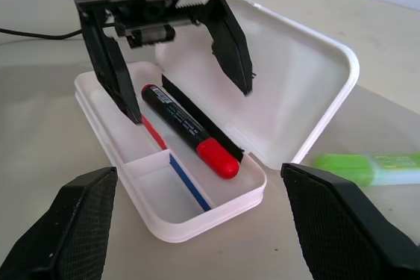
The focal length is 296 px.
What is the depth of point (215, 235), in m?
0.188
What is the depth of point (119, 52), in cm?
18.3
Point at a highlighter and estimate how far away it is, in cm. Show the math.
Pixel: (371, 168)
Edge pixels: (366, 155), (366, 187)
Span in the image = 187 - 155 = 32 px
Actual span ~ 2.4 cm
Distance from the camera = focal length * actual span / span in the image = 296 * 2.4 / 32 = 22.2 cm
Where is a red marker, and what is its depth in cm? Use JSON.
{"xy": [188, 130], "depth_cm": 25.4}
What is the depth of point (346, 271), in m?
0.065
